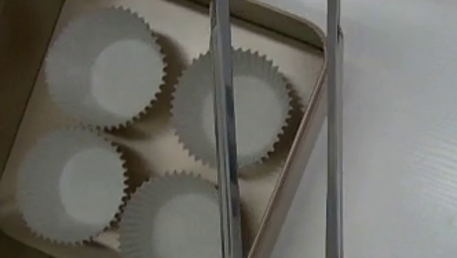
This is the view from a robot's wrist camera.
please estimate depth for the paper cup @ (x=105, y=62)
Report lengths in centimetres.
33.8
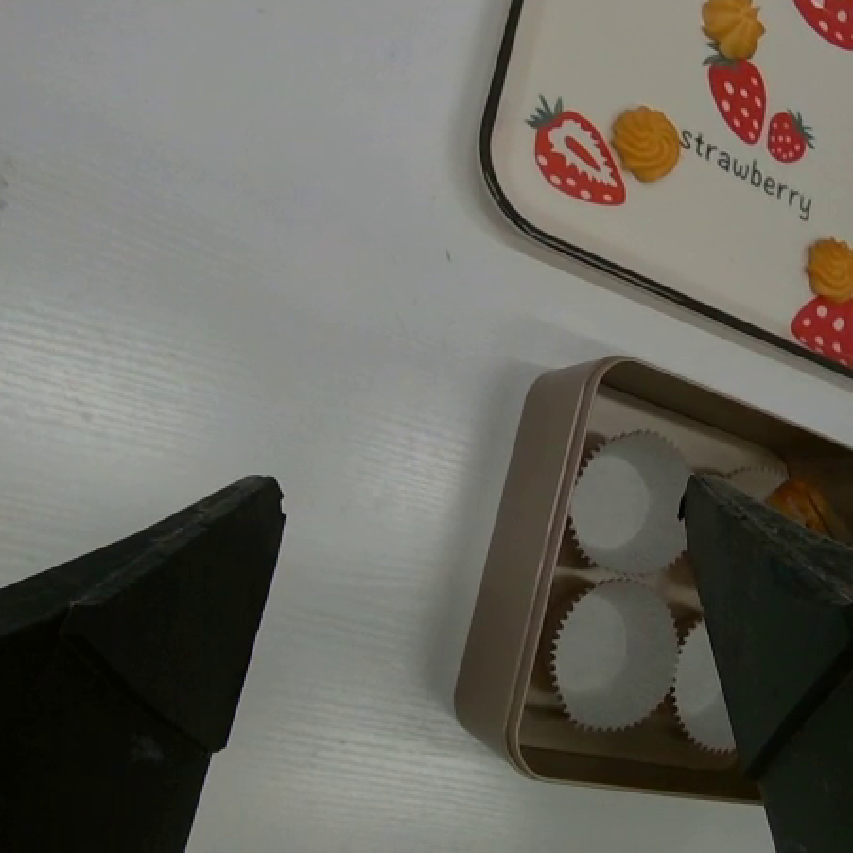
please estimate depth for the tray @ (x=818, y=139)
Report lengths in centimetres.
47.7
